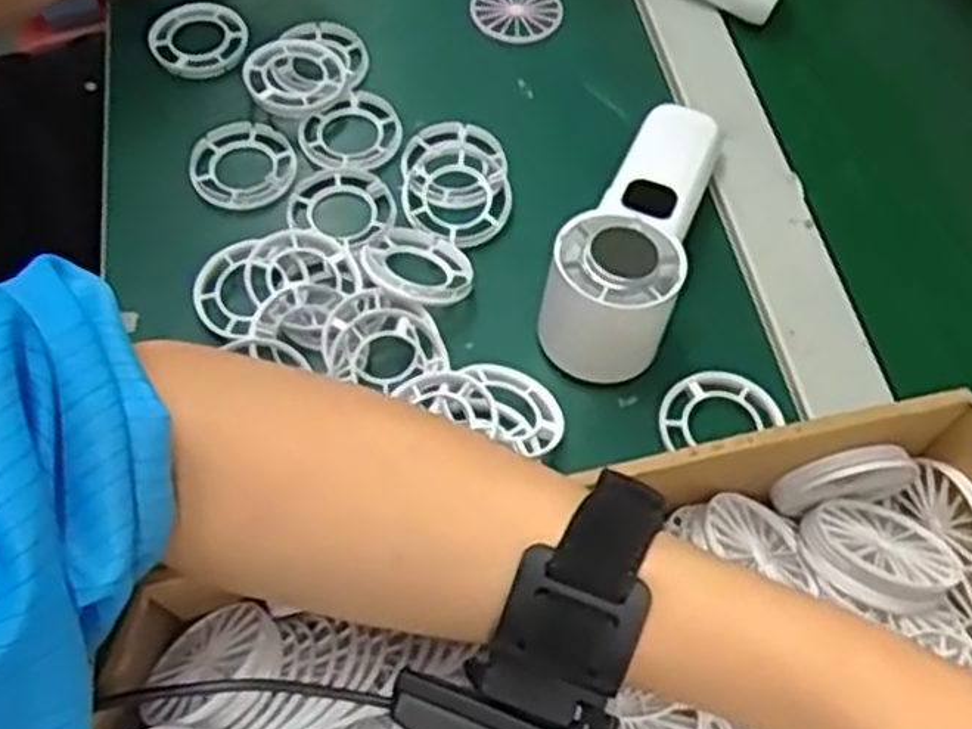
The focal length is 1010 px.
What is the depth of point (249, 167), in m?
0.496
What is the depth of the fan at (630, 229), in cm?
45.2
